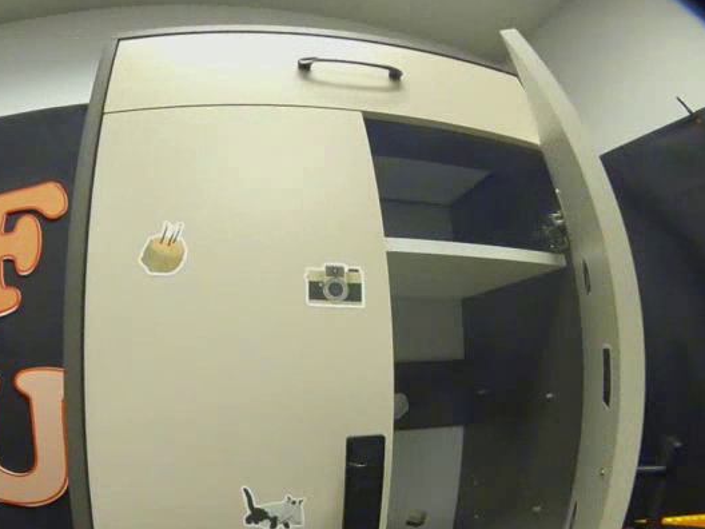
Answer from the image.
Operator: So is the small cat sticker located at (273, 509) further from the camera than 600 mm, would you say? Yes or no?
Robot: no
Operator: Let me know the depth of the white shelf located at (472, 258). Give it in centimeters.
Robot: 44.6 cm
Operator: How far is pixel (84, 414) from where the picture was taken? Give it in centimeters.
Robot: 26.6 cm
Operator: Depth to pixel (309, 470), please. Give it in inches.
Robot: 11.9 in
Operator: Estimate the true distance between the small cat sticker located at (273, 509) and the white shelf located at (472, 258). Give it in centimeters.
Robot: 33.5 cm
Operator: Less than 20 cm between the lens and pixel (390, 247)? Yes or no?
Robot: no
